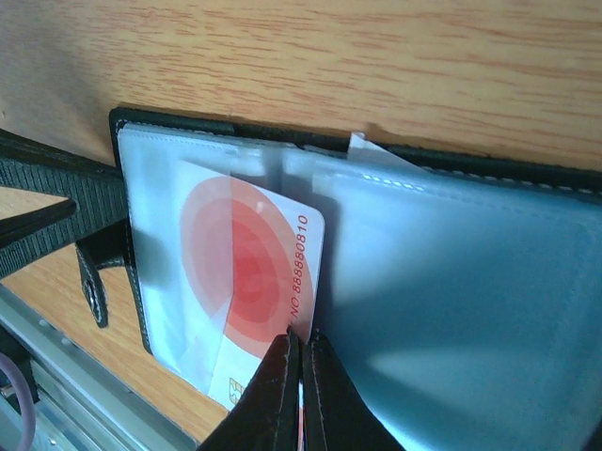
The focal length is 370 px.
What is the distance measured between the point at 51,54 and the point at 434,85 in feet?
0.473

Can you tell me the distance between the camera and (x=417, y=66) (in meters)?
0.074

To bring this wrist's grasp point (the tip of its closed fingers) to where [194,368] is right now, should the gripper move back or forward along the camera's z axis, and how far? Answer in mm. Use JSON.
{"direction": "forward", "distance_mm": 39}

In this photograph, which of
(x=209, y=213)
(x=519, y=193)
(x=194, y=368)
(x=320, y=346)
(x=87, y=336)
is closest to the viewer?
(x=519, y=193)

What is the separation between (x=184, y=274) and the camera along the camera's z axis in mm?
120

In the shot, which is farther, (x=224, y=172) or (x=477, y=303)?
(x=224, y=172)

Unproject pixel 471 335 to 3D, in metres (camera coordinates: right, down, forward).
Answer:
(0.034, 0.022, 0.072)

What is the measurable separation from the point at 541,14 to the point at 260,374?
8.1 centimetres

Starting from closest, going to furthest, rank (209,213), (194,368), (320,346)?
(320,346) → (209,213) → (194,368)

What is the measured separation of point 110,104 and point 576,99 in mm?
134

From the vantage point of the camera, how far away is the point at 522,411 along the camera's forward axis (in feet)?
0.230

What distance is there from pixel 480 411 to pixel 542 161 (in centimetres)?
5.1

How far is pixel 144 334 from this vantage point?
15.3 centimetres

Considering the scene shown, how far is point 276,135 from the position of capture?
9.4 centimetres

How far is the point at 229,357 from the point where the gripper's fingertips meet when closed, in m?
0.034

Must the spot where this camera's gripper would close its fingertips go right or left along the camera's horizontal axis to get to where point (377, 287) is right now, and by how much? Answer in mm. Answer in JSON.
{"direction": "right", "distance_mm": 17}

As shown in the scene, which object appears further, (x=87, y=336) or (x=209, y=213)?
(x=87, y=336)

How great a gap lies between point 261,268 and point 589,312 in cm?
6.8

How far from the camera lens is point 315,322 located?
0.315 feet

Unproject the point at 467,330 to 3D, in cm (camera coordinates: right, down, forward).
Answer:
(3.3, 2.1, 7.2)

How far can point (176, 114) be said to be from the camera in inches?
4.49

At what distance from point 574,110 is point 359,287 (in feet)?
0.172

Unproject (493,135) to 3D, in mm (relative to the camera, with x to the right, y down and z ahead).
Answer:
(37, -17, 70)

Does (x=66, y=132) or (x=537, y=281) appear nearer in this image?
(x=537, y=281)

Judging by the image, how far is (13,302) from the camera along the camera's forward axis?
279 millimetres

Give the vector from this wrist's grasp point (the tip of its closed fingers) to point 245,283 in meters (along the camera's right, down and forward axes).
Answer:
(-0.015, -0.017, 0.008)

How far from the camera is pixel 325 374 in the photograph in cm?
7.1
